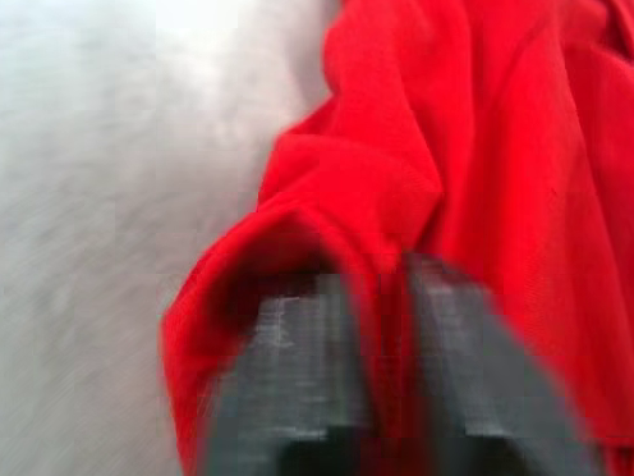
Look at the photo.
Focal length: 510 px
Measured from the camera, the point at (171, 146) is 10.6 centimetres away.
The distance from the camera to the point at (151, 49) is 11.5 centimetres.
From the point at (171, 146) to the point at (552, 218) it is 8.6 centimetres.
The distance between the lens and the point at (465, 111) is 12.3 centimetres.
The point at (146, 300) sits 9.1 centimetres from the camera.
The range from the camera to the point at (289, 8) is 13.5 centimetres.
